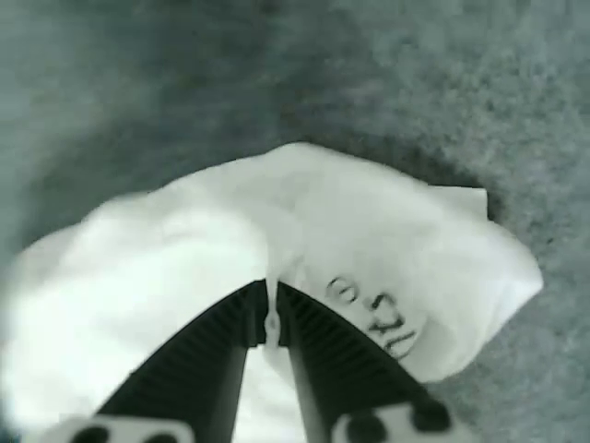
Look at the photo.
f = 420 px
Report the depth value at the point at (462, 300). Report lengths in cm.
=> 14.4
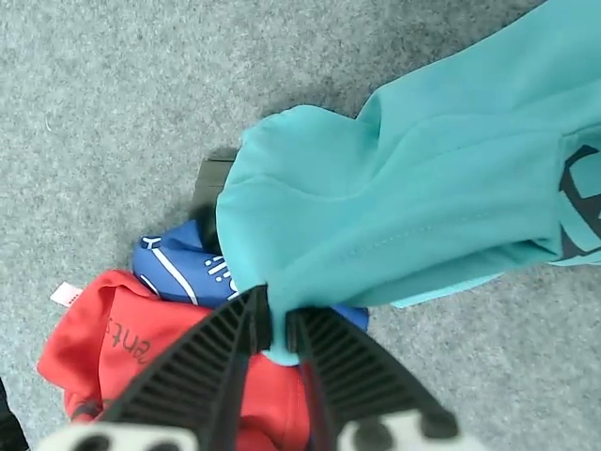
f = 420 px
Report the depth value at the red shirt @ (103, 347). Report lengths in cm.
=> 28.6
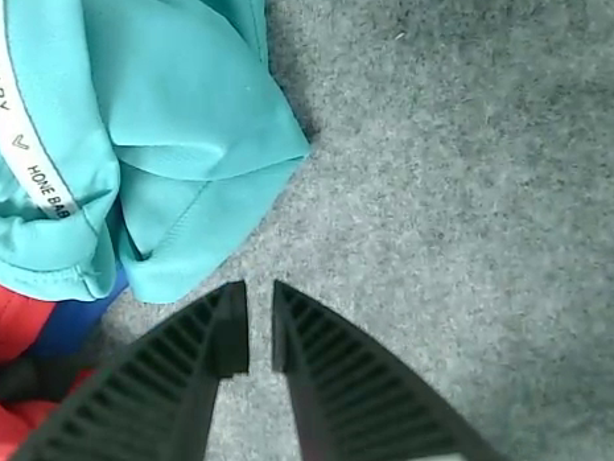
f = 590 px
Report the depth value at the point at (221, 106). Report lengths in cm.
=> 18.5
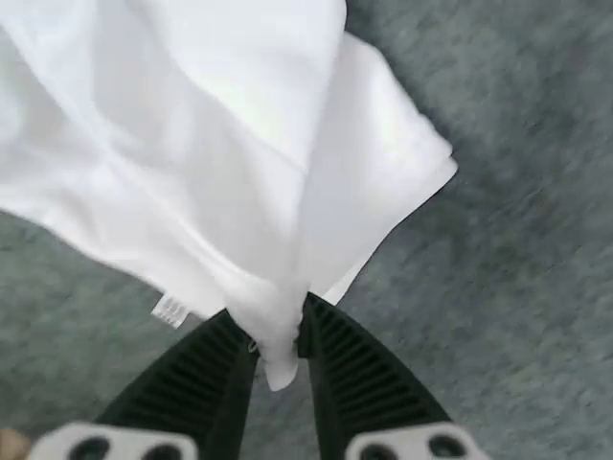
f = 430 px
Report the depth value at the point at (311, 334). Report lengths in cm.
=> 11.3
